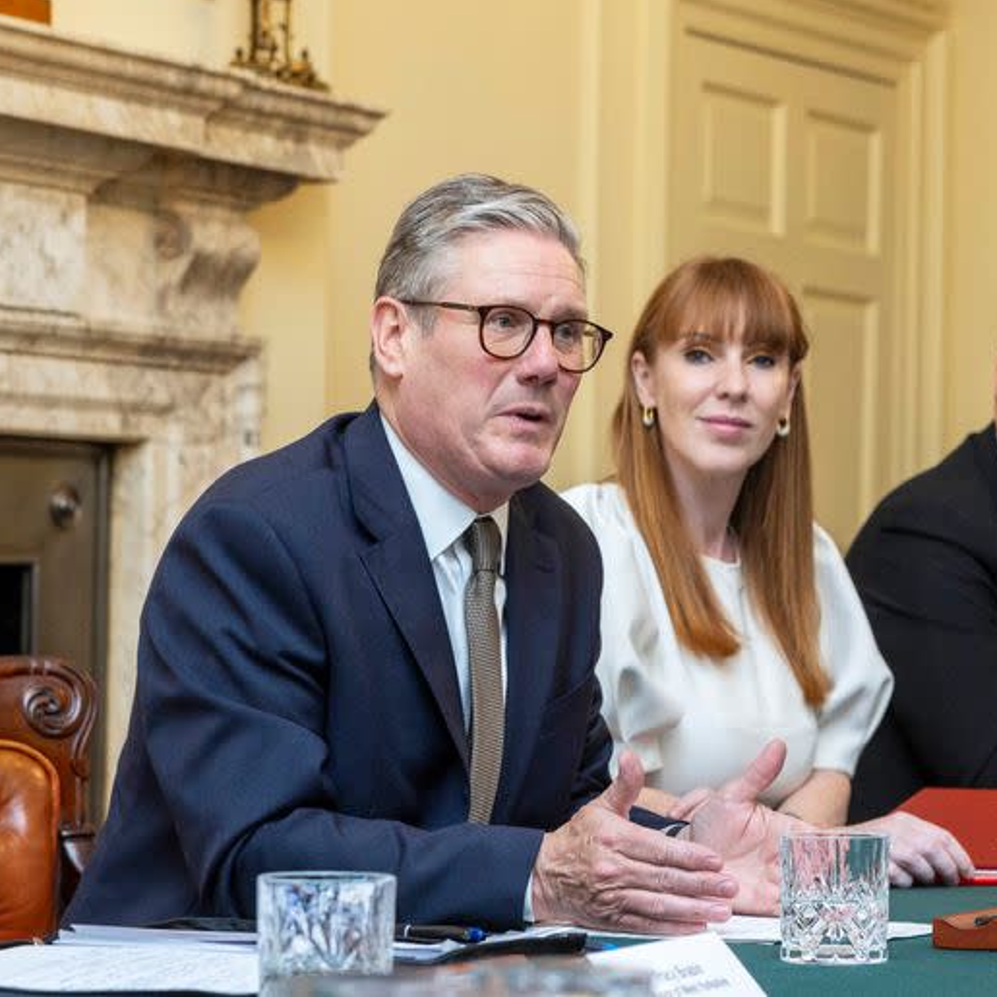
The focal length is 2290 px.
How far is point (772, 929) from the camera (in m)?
1.884
